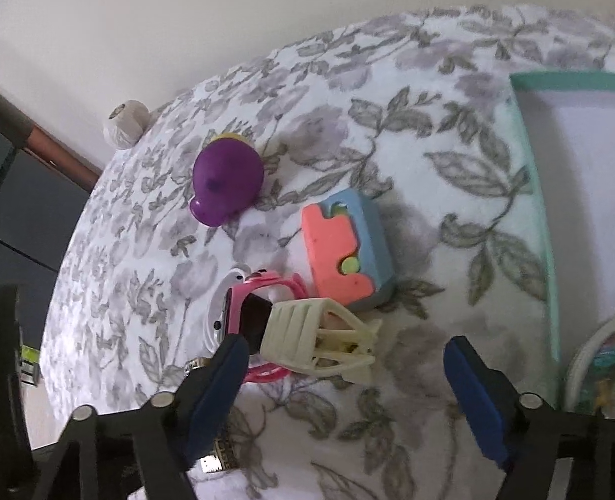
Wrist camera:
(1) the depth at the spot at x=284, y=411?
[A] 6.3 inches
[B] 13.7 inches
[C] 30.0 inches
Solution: [A] 6.3 inches
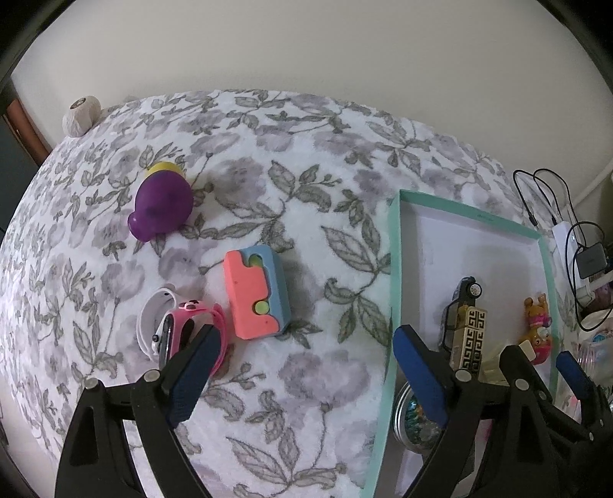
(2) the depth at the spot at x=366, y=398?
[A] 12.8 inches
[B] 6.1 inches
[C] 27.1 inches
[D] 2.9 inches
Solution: [B] 6.1 inches
